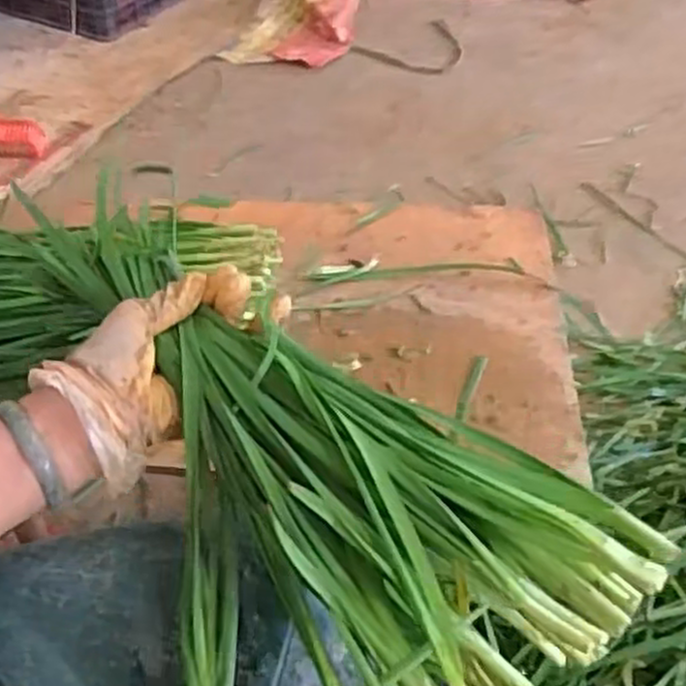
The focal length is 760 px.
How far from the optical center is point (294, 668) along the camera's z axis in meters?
0.439

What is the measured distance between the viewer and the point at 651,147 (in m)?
1.744

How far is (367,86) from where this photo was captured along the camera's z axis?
1934mm

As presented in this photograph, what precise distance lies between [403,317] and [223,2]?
65.36 inches

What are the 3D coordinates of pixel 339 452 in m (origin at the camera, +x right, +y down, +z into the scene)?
(-0.003, 0.055, 0.377)

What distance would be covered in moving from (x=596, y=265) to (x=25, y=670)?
1231mm

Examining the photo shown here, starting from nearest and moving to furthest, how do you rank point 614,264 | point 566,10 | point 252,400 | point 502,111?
point 252,400 < point 614,264 < point 502,111 < point 566,10

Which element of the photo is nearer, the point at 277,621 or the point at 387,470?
the point at 387,470

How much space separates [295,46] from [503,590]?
187.5cm

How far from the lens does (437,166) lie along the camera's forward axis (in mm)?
1667

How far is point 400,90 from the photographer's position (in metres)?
1.926

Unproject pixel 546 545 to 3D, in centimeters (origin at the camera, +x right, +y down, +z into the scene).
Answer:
(8.6, 9.0, 34.4)

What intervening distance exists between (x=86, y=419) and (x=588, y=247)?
4.085ft

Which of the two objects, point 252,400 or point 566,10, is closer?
point 252,400

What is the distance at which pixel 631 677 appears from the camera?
0.763 meters

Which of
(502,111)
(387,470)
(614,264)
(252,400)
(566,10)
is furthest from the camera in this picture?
(566,10)

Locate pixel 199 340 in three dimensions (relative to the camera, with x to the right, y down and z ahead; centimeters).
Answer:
(-8.4, 0.0, 43.7)

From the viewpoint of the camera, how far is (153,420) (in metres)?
0.404

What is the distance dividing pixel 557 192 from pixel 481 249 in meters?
0.795

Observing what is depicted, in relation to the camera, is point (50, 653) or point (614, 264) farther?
point (614, 264)

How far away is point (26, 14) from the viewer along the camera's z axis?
2.170 meters

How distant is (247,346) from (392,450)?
3.99 inches

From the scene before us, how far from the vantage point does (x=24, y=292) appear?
2.197ft
